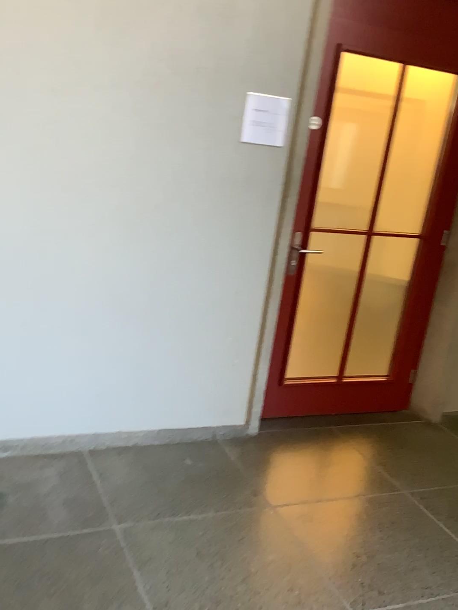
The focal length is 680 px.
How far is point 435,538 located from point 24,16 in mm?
2688

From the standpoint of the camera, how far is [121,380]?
326 centimetres

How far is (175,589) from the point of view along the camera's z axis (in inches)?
94.0

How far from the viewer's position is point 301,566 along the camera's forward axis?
260 cm

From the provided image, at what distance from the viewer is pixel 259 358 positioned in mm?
3515

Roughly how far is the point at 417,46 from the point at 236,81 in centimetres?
109

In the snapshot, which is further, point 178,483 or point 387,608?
point 178,483

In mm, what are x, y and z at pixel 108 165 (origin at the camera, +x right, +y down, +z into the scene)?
(-513, -594, 2927)

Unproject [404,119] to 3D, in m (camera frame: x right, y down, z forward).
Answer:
(0.92, -0.97, 3.60)

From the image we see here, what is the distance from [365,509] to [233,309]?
1.13 meters

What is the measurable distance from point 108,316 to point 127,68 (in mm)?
1075

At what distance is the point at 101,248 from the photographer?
303cm

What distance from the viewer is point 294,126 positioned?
319cm

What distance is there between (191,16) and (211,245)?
0.99 metres

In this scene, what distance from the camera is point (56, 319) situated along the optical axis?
3.05 m

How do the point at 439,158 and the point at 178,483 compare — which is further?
the point at 439,158

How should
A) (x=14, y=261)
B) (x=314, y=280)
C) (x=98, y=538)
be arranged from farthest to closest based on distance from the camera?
(x=314, y=280) > (x=14, y=261) > (x=98, y=538)

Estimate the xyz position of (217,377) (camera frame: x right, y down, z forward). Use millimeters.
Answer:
(-59, 368, 3472)

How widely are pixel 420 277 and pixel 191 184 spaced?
1603 mm

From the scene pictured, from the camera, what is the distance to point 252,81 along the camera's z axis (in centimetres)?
306

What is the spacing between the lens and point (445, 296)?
3932 mm

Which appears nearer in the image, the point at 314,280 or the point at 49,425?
the point at 49,425

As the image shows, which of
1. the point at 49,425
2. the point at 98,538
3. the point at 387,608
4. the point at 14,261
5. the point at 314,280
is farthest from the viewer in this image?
the point at 314,280
